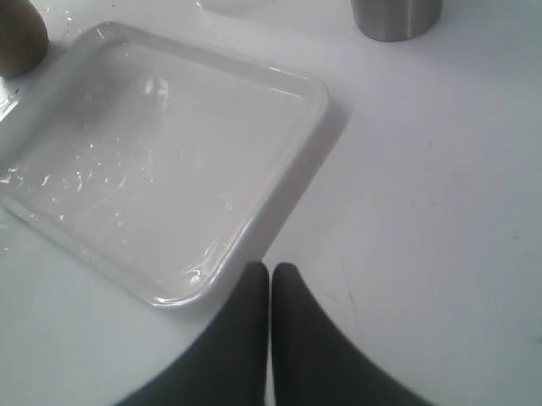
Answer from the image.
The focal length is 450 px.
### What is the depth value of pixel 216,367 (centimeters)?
7.1 centimeters.

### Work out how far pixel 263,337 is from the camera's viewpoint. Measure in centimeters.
8.5 centimeters.

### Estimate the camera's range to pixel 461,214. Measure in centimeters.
24.6 centimeters.

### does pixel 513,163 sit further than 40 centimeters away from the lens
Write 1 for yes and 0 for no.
0

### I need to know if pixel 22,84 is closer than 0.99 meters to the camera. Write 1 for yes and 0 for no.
1

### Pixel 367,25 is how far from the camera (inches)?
12.5 inches.

